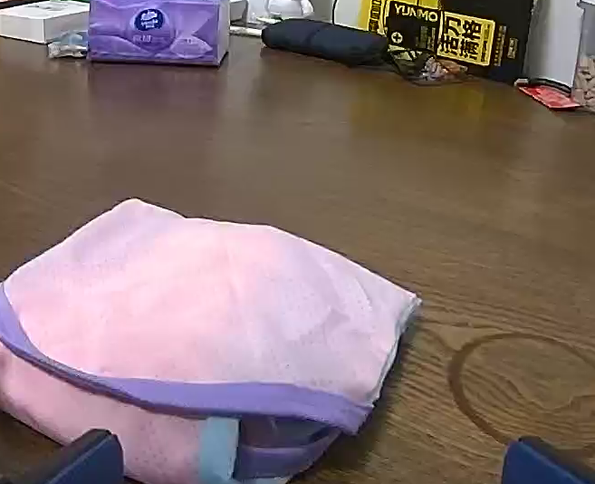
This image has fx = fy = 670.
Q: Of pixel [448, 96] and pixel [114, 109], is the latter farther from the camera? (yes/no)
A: no
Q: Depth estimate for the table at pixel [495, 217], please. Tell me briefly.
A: The table at pixel [495, 217] appears at a camera distance of 417 mm.
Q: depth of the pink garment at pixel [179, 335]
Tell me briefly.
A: The distance from the camera to the pink garment at pixel [179, 335] is 234 mm.
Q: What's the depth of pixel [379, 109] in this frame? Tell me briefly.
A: Pixel [379, 109] sits 593 mm from the camera.
